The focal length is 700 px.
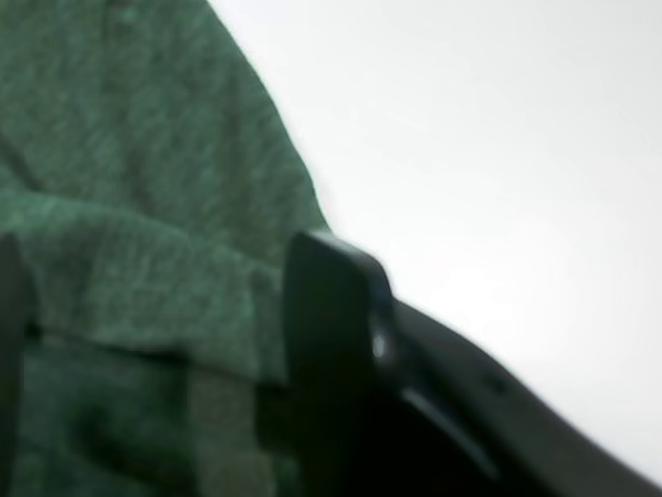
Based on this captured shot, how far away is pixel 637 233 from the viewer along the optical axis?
0.16m

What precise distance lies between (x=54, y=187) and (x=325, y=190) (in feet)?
0.20

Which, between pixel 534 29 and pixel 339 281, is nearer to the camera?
pixel 339 281

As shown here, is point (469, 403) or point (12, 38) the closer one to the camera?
point (469, 403)

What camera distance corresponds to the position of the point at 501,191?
16.4 cm

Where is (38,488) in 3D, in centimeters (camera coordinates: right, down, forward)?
(-5.8, 4.8, 12.7)

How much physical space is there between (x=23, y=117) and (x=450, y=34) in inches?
3.73

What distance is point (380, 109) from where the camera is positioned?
165 millimetres

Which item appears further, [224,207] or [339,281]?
[224,207]

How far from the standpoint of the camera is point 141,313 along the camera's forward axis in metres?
0.13

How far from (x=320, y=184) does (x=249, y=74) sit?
1.14 inches

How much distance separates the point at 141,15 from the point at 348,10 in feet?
0.15

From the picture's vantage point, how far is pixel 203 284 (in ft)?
0.44

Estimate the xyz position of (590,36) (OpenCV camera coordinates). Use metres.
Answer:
(0.053, -0.044, 0.168)

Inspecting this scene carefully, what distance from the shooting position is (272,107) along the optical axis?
15.6cm

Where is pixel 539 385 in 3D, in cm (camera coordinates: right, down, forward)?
(4.3, 3.0, 16.0)

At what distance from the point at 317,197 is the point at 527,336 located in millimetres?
54

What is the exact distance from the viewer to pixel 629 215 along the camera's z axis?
16.4 centimetres

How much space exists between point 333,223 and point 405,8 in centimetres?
5.0

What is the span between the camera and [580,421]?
0.16 m

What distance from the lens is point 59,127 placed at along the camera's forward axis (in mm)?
141
